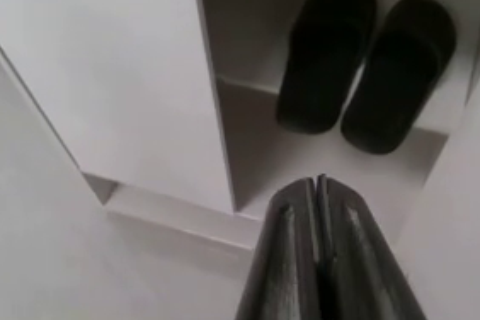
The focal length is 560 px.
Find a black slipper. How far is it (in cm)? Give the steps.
Pixel: (334, 26)
Edge pixels: (289, 40), (357, 68)
Apparent size = √((357 - 289)² + (68 - 40)²) = 74 px
Physical size ≈ 9.3 cm
Distance from the camera = focal length · physical size / apparent size = 560 · 9.3 / 74 = 70.4 cm
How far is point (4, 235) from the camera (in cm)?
108.7
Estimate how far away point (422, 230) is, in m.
0.748
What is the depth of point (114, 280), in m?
1.051
